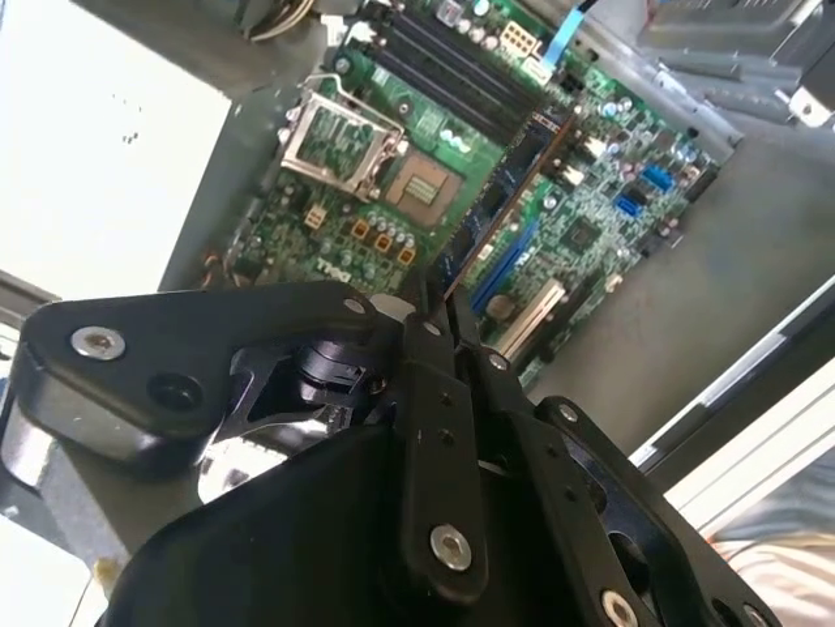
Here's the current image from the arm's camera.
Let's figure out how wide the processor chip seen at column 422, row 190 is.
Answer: about 3.9 centimetres
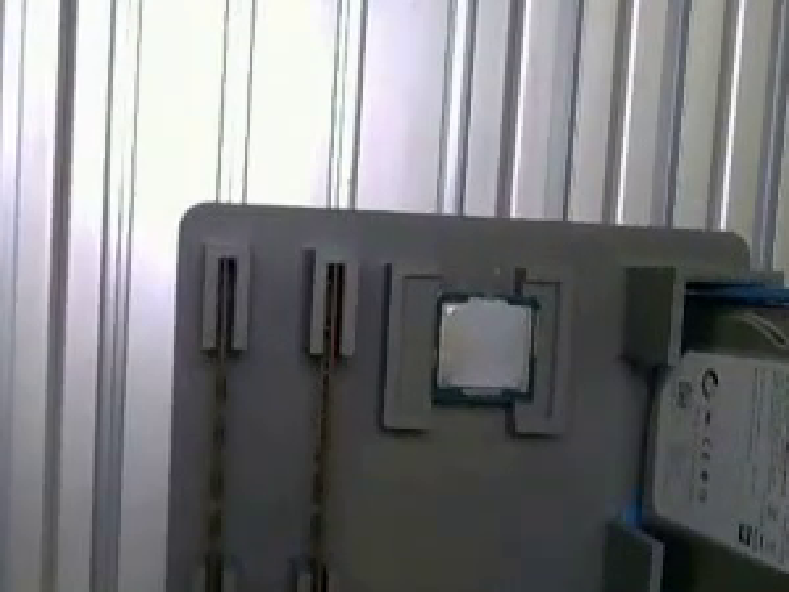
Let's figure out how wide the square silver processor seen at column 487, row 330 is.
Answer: about 3.3 centimetres
